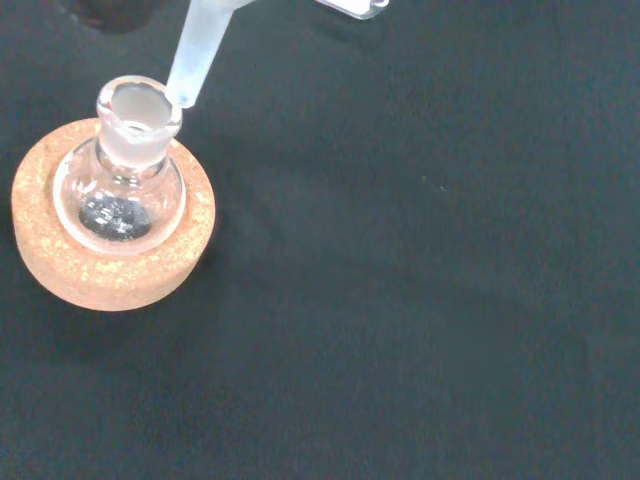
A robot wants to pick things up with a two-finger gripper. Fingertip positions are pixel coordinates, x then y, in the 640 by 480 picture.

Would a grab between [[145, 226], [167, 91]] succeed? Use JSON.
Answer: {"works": true}

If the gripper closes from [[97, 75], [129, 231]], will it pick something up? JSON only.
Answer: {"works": true}

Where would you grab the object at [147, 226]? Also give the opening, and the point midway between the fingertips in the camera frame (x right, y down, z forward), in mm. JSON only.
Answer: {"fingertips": [[23, 133], [224, 194]], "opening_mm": 72, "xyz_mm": [-71, -28, 225]}

